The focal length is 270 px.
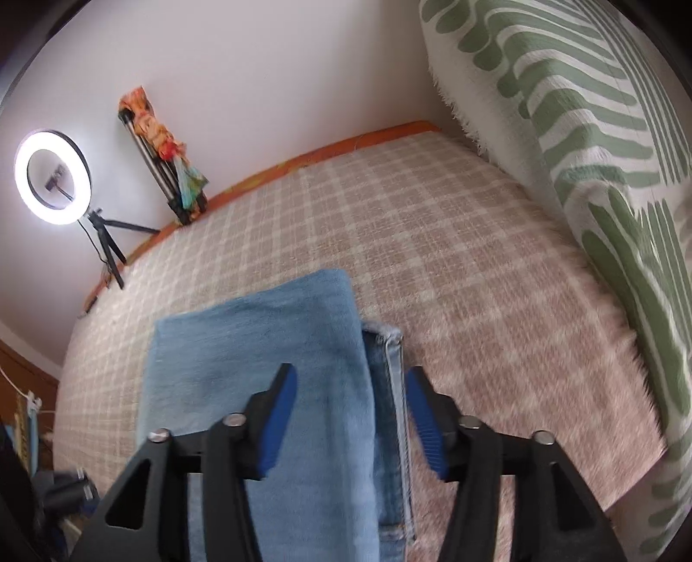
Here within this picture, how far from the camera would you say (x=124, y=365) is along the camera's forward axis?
0.296 m

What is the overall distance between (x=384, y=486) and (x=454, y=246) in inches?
8.42

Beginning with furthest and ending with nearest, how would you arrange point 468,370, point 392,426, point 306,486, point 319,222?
point 319,222 → point 468,370 → point 392,426 → point 306,486

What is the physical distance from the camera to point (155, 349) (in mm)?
223

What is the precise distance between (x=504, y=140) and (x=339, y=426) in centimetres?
37.7

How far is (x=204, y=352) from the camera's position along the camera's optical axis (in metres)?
0.197

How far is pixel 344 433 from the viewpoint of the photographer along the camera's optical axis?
136 millimetres

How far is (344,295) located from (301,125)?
1.396 ft

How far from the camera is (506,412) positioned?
0.151 metres

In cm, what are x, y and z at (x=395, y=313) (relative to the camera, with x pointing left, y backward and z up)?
(-3.9, -22.1, -1.2)

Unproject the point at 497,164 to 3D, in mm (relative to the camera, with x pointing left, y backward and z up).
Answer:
(-204, -292, 185)

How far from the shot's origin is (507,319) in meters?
0.188

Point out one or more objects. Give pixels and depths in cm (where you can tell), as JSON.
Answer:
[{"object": "hem", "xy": [389, 346], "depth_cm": 16.6}, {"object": "lit ring light", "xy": [53, 176]}, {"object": "green-and-white striped cushion", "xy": [584, 151]}, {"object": "jeans", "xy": [277, 368]}]

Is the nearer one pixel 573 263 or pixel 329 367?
pixel 329 367

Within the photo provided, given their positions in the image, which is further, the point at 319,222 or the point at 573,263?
the point at 319,222

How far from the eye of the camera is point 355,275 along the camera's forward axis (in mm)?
256

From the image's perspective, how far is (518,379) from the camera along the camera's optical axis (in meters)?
0.160

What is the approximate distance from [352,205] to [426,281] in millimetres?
150
